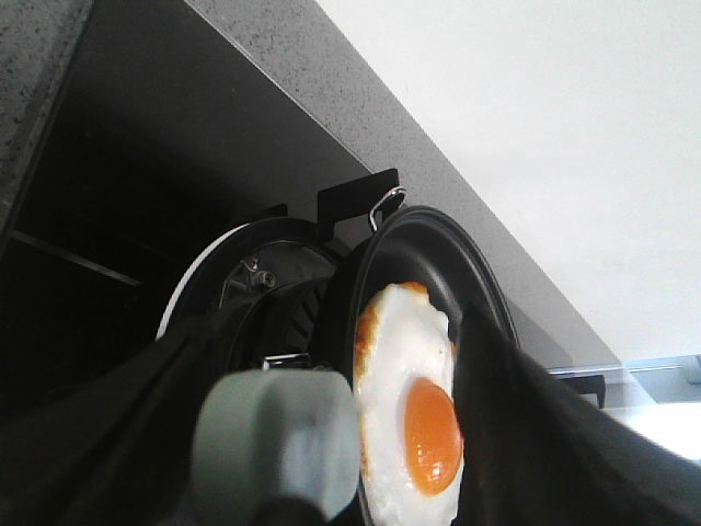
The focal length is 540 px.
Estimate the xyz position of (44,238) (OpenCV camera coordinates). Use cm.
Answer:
(-10.4, 0.0, 18.4)

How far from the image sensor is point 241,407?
9.1 centimetres

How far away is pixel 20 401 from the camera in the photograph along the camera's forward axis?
0.166 m

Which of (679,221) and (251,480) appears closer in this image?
(251,480)

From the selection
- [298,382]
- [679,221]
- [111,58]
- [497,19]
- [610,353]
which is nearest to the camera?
[298,382]

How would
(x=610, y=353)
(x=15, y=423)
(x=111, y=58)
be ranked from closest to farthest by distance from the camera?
1. (x=15, y=423)
2. (x=111, y=58)
3. (x=610, y=353)

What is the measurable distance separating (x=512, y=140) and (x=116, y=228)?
0.397 metres

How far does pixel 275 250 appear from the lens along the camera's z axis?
0.867 ft

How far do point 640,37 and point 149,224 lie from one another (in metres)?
0.364

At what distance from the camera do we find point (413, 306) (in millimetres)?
235

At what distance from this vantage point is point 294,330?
22.9cm

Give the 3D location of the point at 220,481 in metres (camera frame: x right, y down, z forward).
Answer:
(-0.021, 0.039, 0.087)

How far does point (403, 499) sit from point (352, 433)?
0.354 ft

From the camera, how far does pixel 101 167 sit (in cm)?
20.9

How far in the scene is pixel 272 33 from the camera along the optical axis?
0.333m

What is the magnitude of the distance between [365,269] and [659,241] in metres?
0.619

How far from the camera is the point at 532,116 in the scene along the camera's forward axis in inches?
18.76

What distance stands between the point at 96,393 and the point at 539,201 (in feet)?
1.916

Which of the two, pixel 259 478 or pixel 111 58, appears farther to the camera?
pixel 111 58

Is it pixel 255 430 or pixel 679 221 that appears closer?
pixel 255 430

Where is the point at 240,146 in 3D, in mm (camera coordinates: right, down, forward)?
(-58, -48, 281)

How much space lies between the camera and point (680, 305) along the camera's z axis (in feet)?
2.843

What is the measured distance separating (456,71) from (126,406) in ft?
1.338
